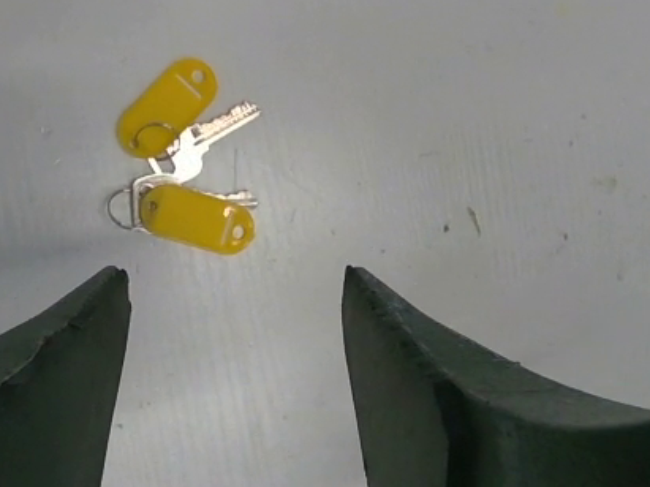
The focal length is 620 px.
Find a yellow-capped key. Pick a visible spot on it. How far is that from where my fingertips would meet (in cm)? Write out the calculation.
Where the fingertips would meet: pixel (238, 277), depth ≈ 14.9 cm
Yellow-capped key: pixel (182, 92), depth ≈ 25.4 cm
Ahead = object depth − fingertip depth = 25.4 − 14.9 = 10.5 cm
Right of the fingertips ≈ -2.3 cm
Down from the fingertips ≈ -6.3 cm
Straight-line distance = √(ahead² + right² + down²) = √(10.5² + (-2.3)² + (-6.3)²) = 12.5 cm
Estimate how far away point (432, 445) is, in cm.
7.9
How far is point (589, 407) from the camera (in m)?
0.068
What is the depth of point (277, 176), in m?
0.269
